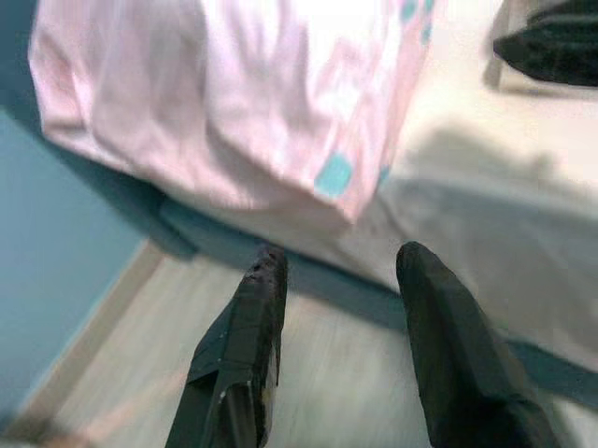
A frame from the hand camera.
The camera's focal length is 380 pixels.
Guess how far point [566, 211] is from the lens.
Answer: about 9.3 in
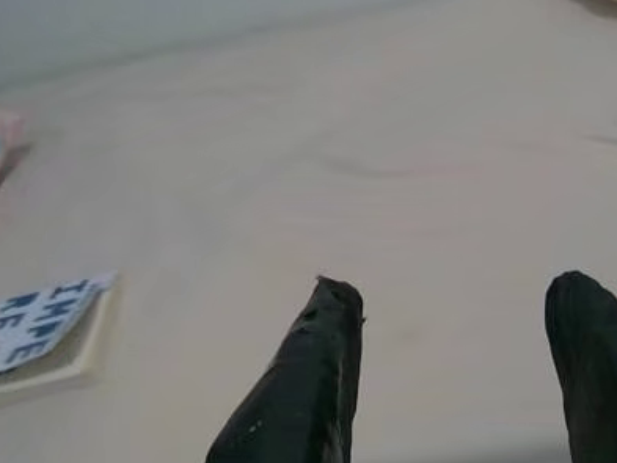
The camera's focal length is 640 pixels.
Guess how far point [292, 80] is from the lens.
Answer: about 37.0 in
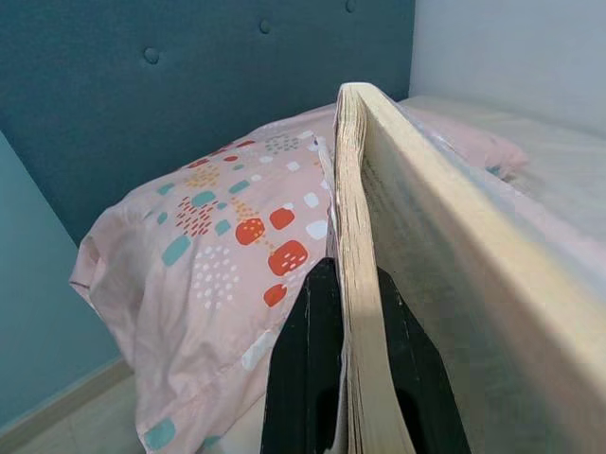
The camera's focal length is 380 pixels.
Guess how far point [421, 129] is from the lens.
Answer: about 4.8 in
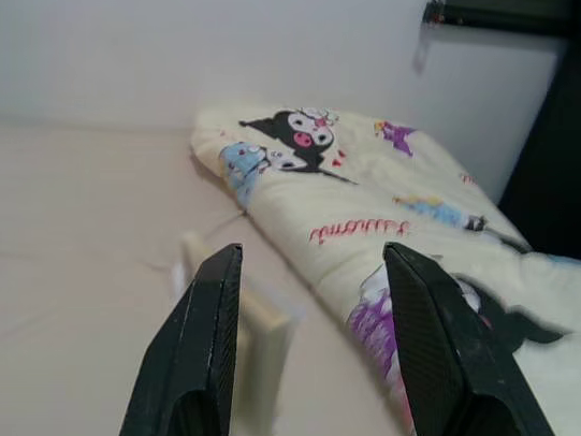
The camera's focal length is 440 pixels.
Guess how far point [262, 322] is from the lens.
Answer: about 13.9 in
